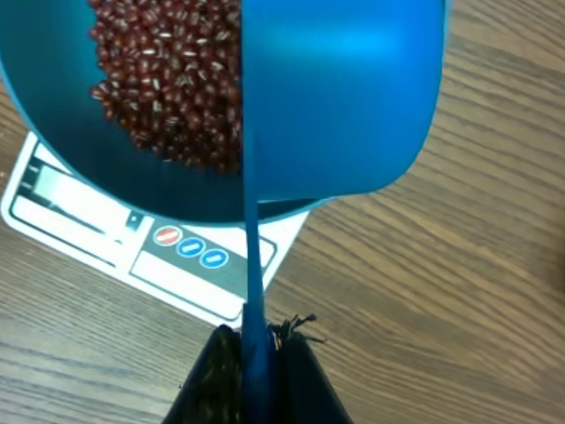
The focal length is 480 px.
(1) State whether the scale seen at (178, 260) appears left or right of the gripper.
(a) right
(b) left
Solution: (b) left
(2) What forward advance puts the fingertips level with the scale seen at (178, 260)?
(a) 34 mm
(b) 154 mm
(c) 72 mm
Solution: (b) 154 mm
